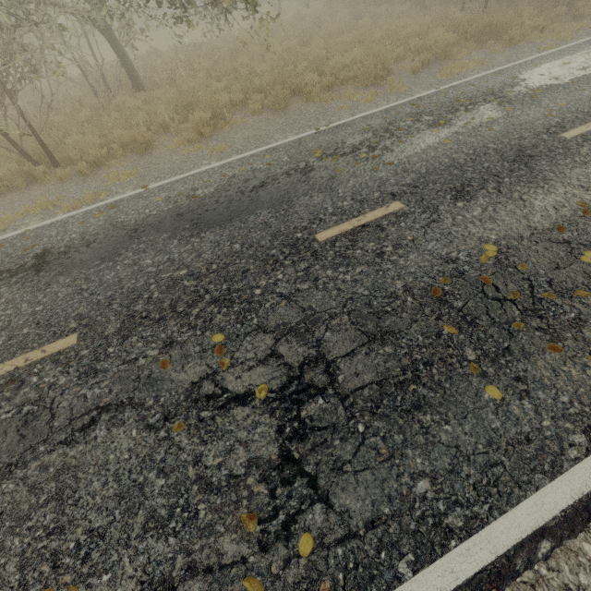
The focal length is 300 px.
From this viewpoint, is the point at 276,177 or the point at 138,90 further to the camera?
the point at 138,90

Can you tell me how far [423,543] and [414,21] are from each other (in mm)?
16049

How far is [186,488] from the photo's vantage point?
262 cm

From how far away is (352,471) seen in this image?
2564 mm

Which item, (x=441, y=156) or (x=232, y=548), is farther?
(x=441, y=156)

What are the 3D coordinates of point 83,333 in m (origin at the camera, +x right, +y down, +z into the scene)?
(-2.74, 0.50, 3.82)

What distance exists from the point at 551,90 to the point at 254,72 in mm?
9234

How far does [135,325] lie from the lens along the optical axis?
3.80 meters

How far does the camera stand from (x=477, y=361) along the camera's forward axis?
3016 millimetres

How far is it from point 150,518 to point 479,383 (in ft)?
10.6

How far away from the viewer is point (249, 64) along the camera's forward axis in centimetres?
1177

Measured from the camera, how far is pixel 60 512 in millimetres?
2615

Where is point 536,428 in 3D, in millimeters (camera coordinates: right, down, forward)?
(2131, 1174, 2617)

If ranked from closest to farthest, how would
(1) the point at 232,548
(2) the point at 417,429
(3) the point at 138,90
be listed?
(1) the point at 232,548
(2) the point at 417,429
(3) the point at 138,90

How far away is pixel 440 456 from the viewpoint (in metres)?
2.56

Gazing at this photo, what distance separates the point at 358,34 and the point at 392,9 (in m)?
5.27

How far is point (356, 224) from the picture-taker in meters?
4.49

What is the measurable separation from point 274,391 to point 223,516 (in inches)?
43.4

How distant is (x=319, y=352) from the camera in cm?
327

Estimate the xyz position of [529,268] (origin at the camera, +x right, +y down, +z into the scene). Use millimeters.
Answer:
(2876, -335, 3631)

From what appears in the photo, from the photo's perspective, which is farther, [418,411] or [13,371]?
[13,371]

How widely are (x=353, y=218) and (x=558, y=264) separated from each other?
2648 mm

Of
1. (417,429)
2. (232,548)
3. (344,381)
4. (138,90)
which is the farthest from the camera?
(138,90)
